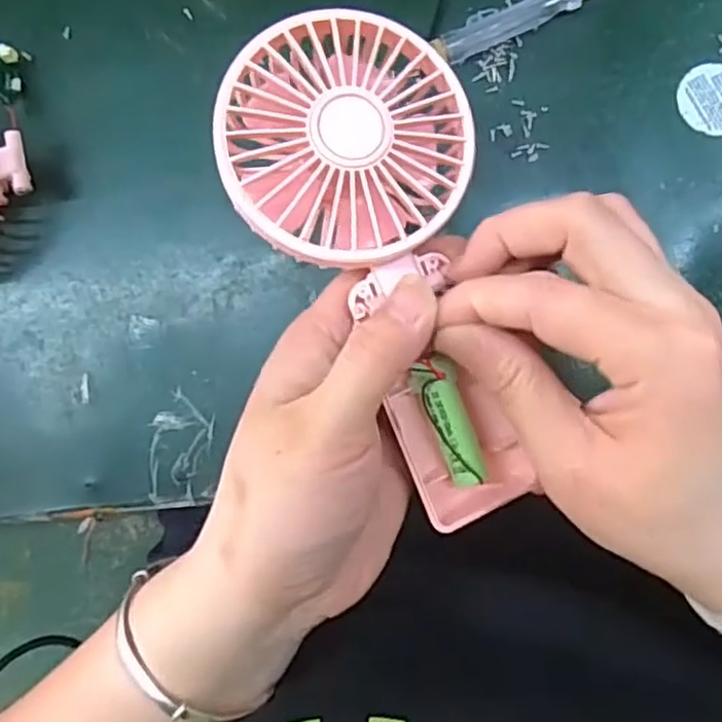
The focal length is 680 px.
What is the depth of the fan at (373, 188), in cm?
24.5
